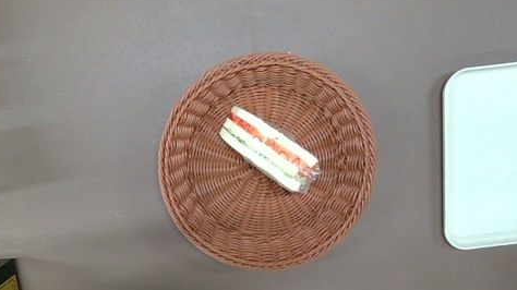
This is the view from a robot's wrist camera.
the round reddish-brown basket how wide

roughly 28.9 centimeters

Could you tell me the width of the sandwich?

The sandwich: about 5.1 centimeters.

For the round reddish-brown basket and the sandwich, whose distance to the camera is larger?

It would be the round reddish-brown basket.

